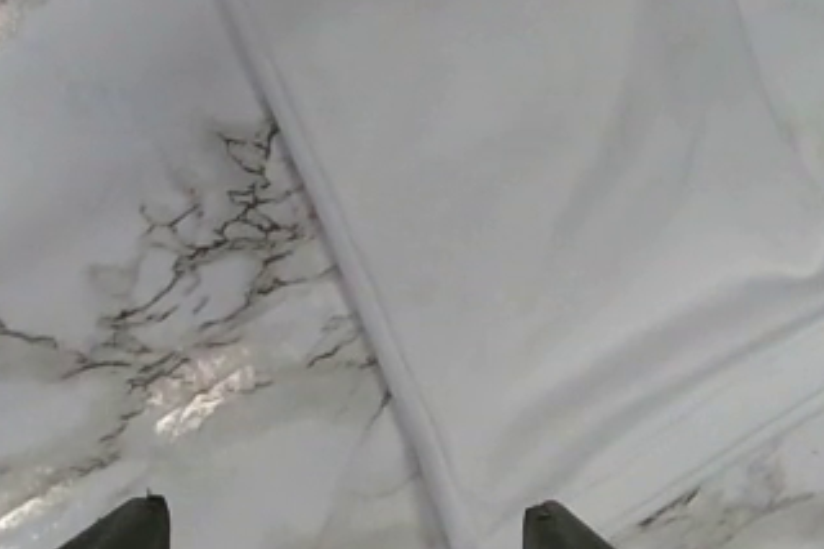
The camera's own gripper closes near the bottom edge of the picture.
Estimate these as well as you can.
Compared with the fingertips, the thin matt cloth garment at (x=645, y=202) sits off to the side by 75 mm right.
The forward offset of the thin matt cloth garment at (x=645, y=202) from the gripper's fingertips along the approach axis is 130 mm.
